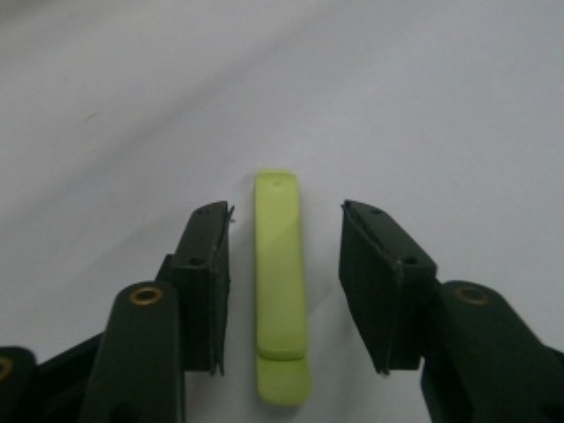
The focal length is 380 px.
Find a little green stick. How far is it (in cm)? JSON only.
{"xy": [279, 284], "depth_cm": 10.4}
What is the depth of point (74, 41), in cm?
15.3
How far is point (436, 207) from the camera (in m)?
0.129
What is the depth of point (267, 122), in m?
0.141
